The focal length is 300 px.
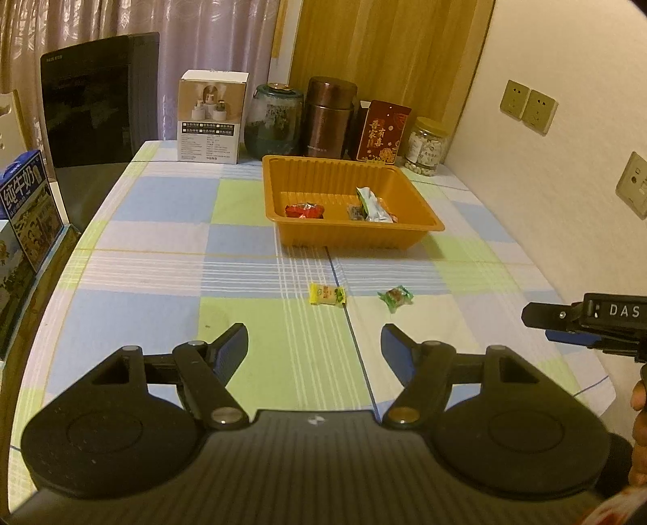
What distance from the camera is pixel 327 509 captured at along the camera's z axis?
0.035m

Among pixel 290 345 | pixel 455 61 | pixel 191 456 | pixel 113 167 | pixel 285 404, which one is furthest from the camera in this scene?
pixel 113 167

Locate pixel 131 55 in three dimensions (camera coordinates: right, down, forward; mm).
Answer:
(-462, -503, 526)

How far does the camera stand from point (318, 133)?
0.626 m

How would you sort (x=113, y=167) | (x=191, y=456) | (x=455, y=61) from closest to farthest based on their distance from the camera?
(x=191, y=456)
(x=455, y=61)
(x=113, y=167)

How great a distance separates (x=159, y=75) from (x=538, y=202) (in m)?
1.592

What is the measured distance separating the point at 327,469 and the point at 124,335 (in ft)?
1.027

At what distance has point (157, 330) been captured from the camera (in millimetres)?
289

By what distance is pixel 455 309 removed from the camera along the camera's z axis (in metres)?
0.395

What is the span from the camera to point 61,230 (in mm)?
706

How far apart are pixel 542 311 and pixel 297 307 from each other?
264 millimetres

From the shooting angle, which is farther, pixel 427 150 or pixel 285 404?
pixel 427 150

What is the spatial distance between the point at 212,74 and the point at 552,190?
0.737 metres

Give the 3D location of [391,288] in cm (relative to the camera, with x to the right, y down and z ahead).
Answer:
(10.5, 4.6, 40.8)

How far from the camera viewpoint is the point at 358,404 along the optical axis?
273 mm

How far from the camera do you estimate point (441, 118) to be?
0.741m

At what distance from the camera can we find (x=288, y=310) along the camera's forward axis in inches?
13.82

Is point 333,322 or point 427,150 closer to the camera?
point 333,322

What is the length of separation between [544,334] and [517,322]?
6.3cm

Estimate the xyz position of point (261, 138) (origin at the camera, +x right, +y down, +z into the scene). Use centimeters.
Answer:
(-11.4, -24.6, 59.9)

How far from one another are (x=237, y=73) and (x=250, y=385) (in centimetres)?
57.1

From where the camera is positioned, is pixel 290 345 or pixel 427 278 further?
pixel 427 278

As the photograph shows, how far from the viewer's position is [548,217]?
494mm
